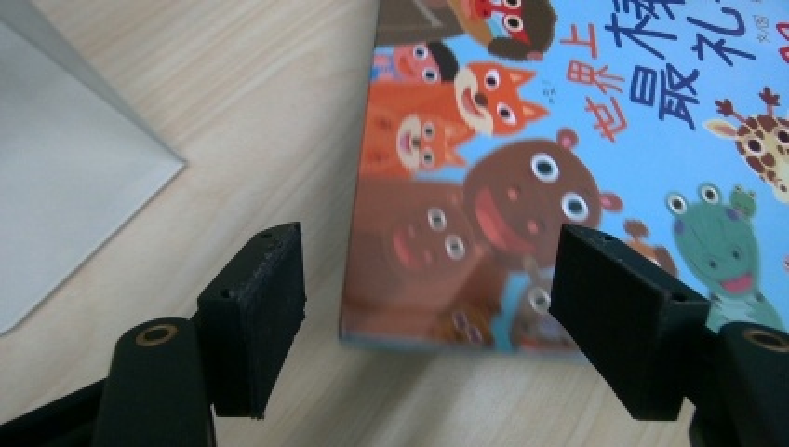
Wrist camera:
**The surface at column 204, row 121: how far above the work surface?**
It's 0.0 inches up.

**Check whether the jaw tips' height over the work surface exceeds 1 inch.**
Yes

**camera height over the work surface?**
It's 6.0 inches up.

